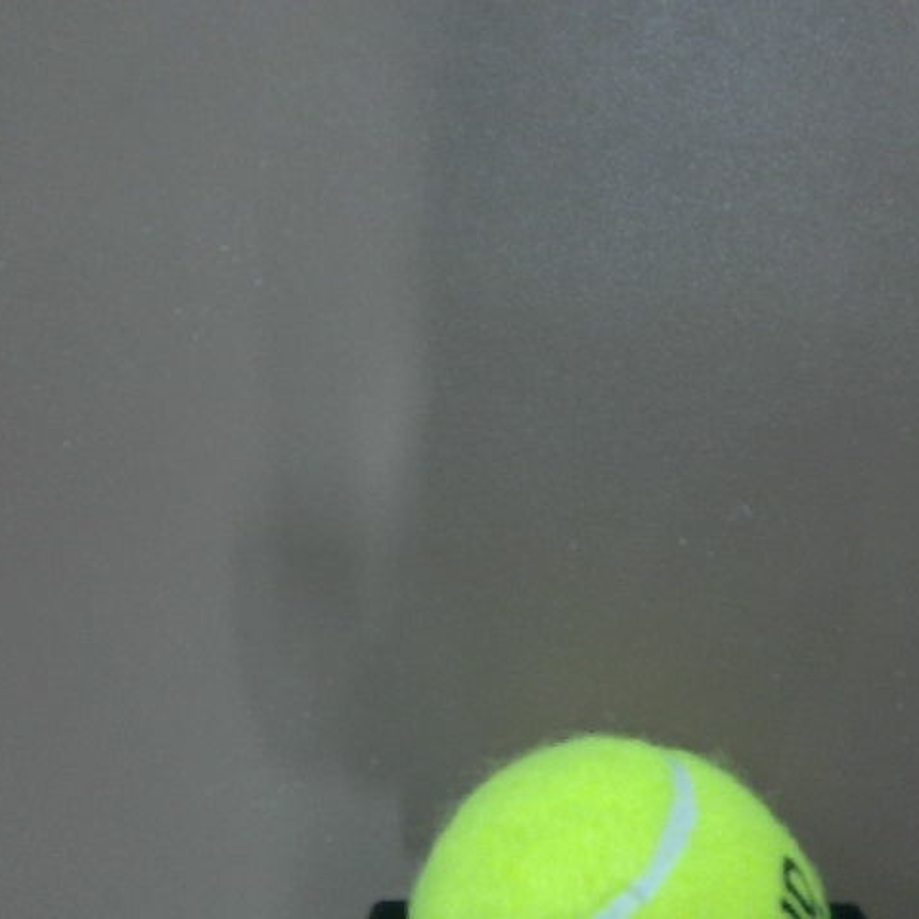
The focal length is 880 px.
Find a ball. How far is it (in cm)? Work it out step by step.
Pixel: (596, 828)
Edge pixels: (445, 827), (785, 827)
Size in the image = 785 - 445 = 340 px
Physical size ~ 5.2 cm
Depth = focal length * physical size / size in the image = 880 * 5.2 / 340 = 13.5 cm
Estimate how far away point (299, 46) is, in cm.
17.6
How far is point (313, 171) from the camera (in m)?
0.177
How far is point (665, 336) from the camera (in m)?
0.172
